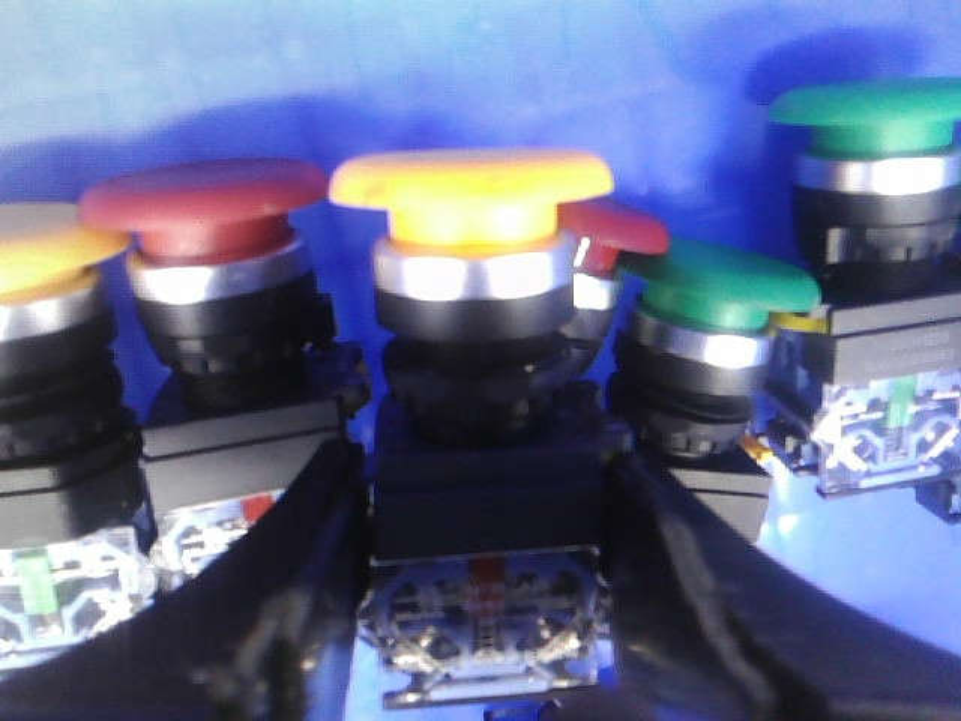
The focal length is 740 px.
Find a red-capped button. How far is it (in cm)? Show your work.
Pixel: (207, 211)
Edge pixels: (83, 221), (305, 204)
Span in pixels = √((305 - 83)² + (221 - 204)²) = 223 px
Real span ≈ 3.4 cm
Depth = focal length · real span / span in pixels = 740 · 3.4 / 223 = 11.3 cm
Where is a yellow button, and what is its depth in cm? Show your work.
Pixel: (458, 202)
Edge pixels: (352, 206), (586, 199)
Span in pixels = √((586 - 352)² + (206 - 199)²) = 234 px
Real span ≈ 3.4 cm
Depth = focal length · real span / span in pixels = 740 · 3.4 / 234 = 10.8 cm
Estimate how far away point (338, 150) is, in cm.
14.5
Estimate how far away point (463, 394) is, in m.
0.103
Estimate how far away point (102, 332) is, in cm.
12.5
